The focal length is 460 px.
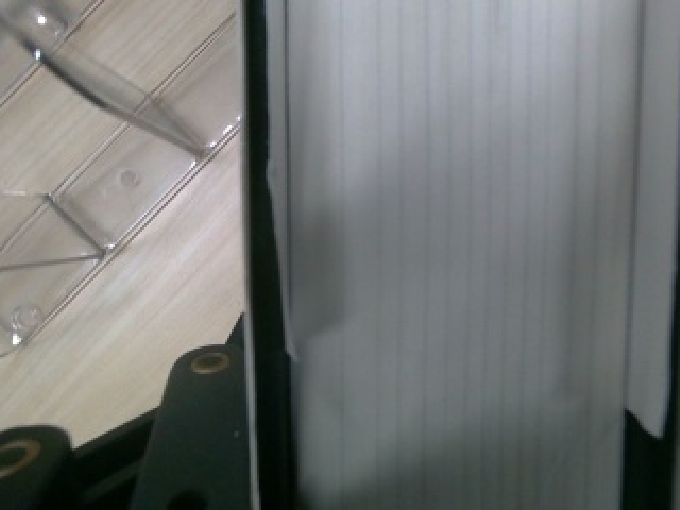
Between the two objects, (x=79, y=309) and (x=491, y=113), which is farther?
(x=79, y=309)

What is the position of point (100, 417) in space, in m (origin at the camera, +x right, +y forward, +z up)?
(-0.138, 0.271, -0.094)

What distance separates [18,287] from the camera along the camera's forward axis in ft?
0.87

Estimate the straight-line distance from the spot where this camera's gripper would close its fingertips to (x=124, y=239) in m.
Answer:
0.20

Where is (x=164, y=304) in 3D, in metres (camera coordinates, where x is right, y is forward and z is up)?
(-0.100, 0.267, -0.028)

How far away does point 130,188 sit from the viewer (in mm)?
263

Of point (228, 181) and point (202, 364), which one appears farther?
point (228, 181)

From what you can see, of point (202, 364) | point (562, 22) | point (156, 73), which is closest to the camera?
point (562, 22)

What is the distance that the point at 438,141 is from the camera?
0.184 feet

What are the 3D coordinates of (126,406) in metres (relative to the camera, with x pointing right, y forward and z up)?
(-0.123, 0.271, -0.088)

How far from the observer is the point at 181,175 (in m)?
0.26

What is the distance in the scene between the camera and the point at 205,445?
6.3 centimetres

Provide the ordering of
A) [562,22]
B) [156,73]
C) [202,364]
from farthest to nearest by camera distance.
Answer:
[156,73]
[202,364]
[562,22]

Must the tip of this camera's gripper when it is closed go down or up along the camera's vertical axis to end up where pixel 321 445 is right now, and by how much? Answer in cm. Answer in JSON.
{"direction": "down", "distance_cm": 1.8}

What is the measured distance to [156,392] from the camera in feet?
0.89

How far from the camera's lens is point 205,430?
6.5 cm

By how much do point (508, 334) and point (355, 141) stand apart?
0.03 m

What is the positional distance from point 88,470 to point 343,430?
3.9cm

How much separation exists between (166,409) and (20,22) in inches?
10.97

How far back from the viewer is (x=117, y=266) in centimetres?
26.6

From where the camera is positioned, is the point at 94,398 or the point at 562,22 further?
the point at 94,398

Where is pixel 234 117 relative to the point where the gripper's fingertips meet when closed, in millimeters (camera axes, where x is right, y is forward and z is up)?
(-73, 148, 84)

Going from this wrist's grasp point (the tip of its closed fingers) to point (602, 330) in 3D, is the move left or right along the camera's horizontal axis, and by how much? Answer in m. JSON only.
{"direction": "right", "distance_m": 0.019}

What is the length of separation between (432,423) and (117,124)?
0.26 m

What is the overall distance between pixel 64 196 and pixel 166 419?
24.0cm

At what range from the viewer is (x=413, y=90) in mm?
56

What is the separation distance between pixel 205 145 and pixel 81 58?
3.16 inches
